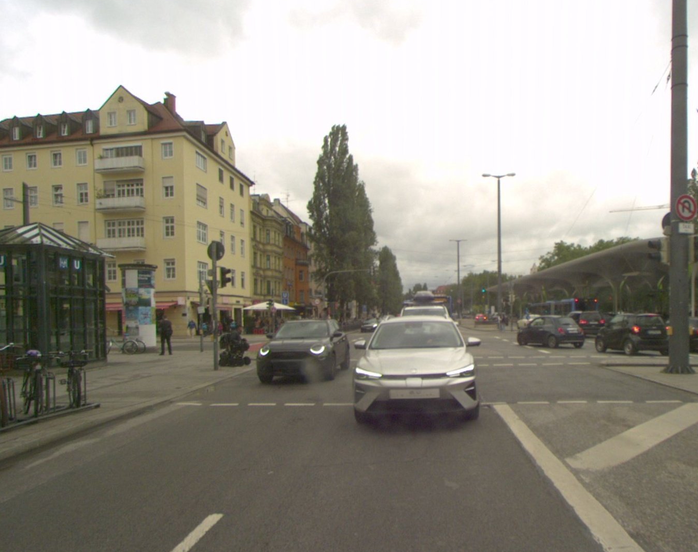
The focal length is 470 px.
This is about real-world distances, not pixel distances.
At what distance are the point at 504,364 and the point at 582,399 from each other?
613 cm

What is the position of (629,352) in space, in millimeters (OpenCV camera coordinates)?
(9917, 2664, 15091)

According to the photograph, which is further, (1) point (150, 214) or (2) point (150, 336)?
(1) point (150, 214)

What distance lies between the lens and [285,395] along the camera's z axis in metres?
10.3

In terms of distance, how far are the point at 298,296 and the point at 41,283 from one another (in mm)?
66210

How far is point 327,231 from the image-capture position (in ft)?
231

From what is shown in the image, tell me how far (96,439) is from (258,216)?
2219 inches

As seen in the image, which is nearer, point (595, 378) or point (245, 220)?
point (595, 378)

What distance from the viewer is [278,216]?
212 ft

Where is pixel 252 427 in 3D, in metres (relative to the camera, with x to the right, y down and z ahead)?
(-1.44, 2.36, 7.49)

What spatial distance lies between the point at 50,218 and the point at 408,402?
169ft

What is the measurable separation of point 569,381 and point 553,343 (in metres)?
10.5

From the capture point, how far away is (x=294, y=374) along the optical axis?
10.9m

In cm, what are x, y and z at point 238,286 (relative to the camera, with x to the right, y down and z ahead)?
(-1162, 140, 5496)

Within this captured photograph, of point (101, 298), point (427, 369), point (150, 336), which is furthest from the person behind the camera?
point (150, 336)

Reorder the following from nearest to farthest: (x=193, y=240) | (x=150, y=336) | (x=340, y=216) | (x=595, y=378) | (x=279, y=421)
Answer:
(x=279, y=421) → (x=595, y=378) → (x=150, y=336) → (x=193, y=240) → (x=340, y=216)

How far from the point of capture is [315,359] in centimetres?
1102

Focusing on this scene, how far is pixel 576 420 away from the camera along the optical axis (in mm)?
6401

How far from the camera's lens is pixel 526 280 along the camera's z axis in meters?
66.3

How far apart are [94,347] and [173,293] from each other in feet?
95.4

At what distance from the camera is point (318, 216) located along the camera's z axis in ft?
241

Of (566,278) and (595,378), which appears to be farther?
(566,278)

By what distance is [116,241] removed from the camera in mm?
45547
